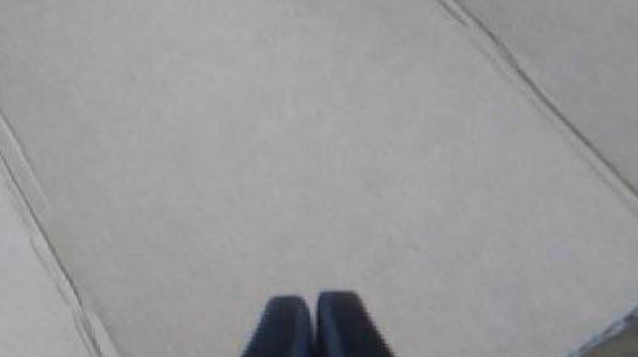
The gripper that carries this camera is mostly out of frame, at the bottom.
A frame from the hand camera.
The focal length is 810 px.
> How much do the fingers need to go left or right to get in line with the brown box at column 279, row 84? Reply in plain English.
To line the gripper up with the brown box at column 279, row 84, it needs to move 0.9 cm left.
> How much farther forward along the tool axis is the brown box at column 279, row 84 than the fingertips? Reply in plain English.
The remaining forward travel before the fingers are even with the brown box at column 279, row 84 is 19.3 cm.
